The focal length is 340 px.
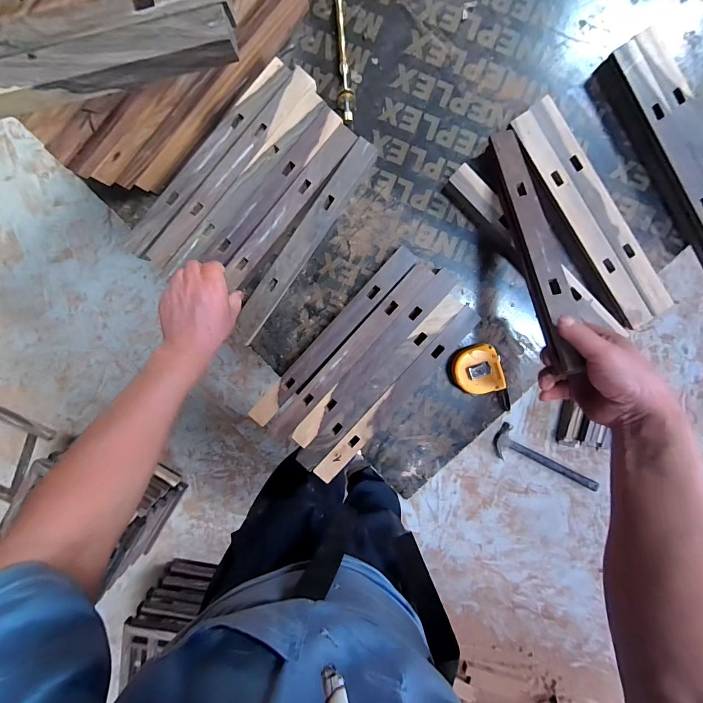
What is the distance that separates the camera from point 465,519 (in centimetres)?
131.4

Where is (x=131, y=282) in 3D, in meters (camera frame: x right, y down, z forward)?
(-0.819, -0.255, 1.276)

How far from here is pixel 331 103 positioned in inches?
18.86

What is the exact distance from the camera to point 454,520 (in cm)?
131.2

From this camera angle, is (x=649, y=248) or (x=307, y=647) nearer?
(x=307, y=647)

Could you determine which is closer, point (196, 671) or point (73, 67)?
point (196, 671)

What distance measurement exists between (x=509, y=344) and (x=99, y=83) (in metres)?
0.573

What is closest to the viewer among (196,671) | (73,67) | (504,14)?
(196,671)

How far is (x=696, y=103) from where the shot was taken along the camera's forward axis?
1.472ft

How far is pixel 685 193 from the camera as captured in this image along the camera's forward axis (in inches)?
17.94

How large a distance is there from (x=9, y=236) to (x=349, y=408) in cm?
156.5

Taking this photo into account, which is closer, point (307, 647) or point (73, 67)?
point (307, 647)

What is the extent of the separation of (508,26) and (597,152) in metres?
0.211

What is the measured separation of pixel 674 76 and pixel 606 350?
0.408m

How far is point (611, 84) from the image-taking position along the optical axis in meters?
0.458

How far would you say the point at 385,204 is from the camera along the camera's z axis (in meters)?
0.497

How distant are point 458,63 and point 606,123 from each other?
0.220 m

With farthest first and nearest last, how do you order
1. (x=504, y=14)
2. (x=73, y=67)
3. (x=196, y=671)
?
(x=504, y=14)
(x=73, y=67)
(x=196, y=671)

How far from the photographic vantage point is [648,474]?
12.17 inches

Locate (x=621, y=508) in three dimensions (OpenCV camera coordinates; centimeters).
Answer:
(25.4, 14.7, 32.2)

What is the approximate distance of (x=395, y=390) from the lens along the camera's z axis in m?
0.493

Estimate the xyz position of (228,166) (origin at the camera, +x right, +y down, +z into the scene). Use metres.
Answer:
(-0.169, -0.254, 0.472)

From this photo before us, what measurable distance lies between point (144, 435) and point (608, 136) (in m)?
0.696
